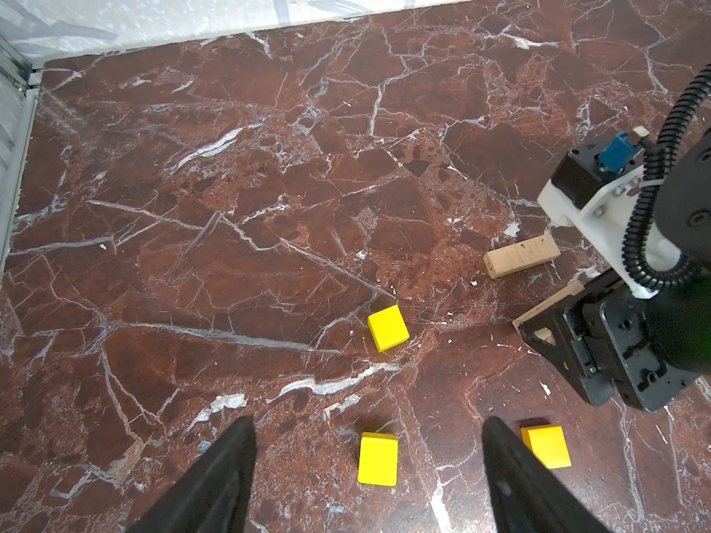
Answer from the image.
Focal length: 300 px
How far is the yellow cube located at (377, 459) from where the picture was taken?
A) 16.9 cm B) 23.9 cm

B) 23.9 cm

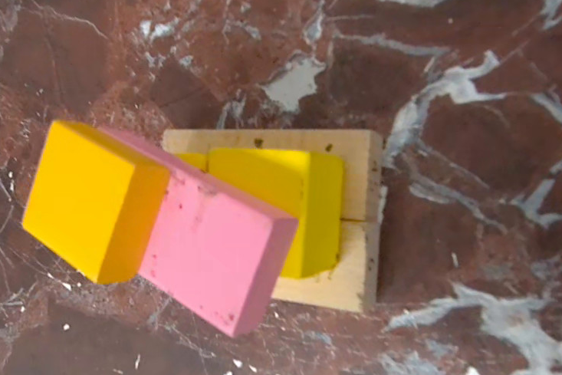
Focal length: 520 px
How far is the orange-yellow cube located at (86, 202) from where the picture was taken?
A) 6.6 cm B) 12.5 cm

B) 12.5 cm

